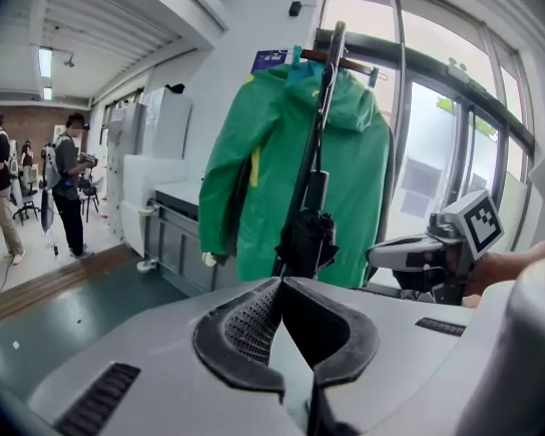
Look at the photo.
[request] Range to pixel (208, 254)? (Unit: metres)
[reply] 0.803 m from the camera.
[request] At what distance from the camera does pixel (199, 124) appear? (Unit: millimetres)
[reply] The camera is 1284 mm from pixel (199, 124).
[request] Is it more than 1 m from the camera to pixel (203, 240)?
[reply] nope
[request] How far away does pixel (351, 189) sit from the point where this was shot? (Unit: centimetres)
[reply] 37.1 cm from the camera.
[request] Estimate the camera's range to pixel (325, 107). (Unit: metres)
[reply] Pixel (325, 107) sits about 0.221 m away.
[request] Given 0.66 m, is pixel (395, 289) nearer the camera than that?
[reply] nope
